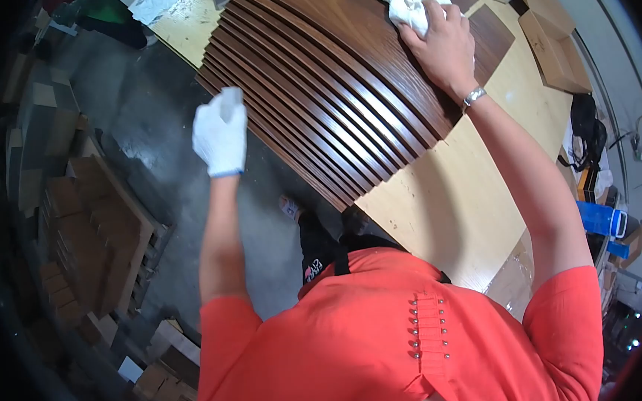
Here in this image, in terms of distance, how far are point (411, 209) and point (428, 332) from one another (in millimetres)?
288

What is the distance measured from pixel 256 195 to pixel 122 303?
5.036 ft

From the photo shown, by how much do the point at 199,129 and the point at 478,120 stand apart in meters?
0.406

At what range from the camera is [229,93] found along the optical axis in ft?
1.097

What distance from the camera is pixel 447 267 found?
1.480 ft

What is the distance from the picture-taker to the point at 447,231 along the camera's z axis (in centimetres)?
44.1

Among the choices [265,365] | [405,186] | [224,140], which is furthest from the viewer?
[405,186]

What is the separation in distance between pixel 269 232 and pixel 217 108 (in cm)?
105.7

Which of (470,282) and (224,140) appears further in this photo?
(470,282)

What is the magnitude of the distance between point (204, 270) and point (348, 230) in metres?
1.049

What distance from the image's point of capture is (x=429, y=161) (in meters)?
0.423

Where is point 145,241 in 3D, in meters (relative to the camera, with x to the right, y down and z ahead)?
(-1.175, 0.287, 1.179)

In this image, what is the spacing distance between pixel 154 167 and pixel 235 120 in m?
1.369

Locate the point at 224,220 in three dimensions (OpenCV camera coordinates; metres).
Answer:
(-0.147, 0.031, 0.327)

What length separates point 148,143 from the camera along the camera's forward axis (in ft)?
4.149

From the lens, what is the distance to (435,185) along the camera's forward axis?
0.430 m

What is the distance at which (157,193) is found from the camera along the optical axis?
4.149ft

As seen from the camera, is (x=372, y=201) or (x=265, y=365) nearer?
(x=265, y=365)

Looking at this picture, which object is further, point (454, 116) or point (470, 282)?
point (470, 282)

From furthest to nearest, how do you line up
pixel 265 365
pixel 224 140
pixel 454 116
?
pixel 224 140, pixel 454 116, pixel 265 365

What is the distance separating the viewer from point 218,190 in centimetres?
33.0

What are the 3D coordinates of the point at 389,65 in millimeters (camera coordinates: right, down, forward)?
(90, -175, 252)

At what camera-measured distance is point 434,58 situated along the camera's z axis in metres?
0.215
